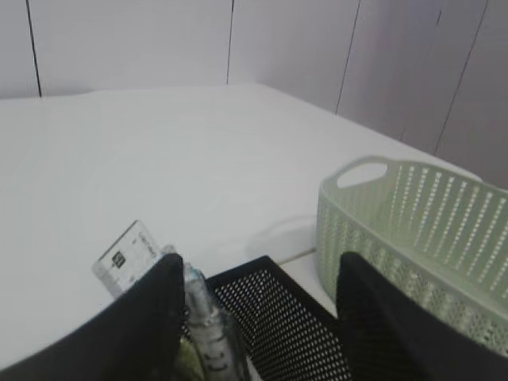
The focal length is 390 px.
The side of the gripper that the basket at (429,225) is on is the right.
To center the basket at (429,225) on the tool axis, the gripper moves 164 mm to the right and 106 mm down.
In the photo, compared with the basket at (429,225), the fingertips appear lower.
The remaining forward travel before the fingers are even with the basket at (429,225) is 234 mm.
